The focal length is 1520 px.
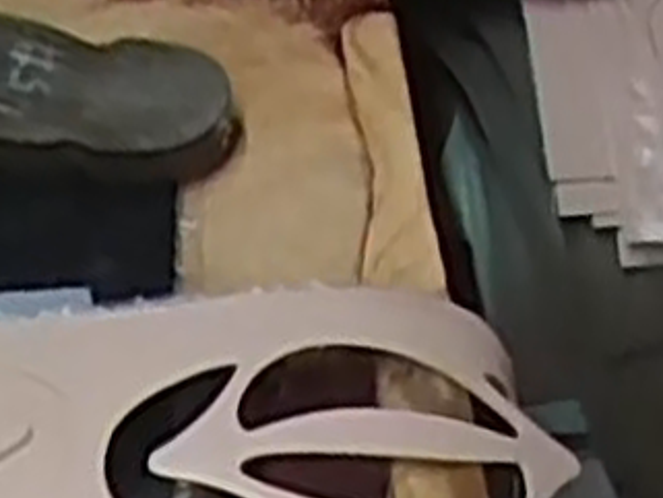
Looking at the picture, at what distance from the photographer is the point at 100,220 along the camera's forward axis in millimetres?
646

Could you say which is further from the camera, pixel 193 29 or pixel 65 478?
pixel 193 29

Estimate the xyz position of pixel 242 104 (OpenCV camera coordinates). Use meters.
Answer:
(-0.041, -0.066, 0.698)

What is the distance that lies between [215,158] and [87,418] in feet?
0.505

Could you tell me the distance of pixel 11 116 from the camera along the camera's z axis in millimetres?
644

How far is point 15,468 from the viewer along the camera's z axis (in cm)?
52.8

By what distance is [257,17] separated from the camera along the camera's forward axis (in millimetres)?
739

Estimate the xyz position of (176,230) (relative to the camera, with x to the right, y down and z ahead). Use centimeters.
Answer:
(-6.5, -0.8, 64.6)

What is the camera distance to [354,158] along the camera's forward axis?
66.7cm

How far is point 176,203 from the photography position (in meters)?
0.647

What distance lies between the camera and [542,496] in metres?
0.556

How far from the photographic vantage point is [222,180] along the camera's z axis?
679mm

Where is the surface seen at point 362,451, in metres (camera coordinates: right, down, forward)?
(0.011, 0.070, 0.531)

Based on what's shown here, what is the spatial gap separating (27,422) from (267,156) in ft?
0.628

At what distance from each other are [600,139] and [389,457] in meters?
0.302

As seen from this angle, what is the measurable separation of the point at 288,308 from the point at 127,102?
140 mm

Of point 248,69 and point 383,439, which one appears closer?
point 383,439

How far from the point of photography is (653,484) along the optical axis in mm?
880

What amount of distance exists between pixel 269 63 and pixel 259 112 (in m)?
0.040

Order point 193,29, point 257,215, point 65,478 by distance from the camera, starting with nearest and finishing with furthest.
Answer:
1. point 65,478
2. point 257,215
3. point 193,29

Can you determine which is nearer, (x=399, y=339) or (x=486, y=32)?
(x=399, y=339)

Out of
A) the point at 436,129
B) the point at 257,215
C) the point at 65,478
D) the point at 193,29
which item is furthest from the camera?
the point at 436,129
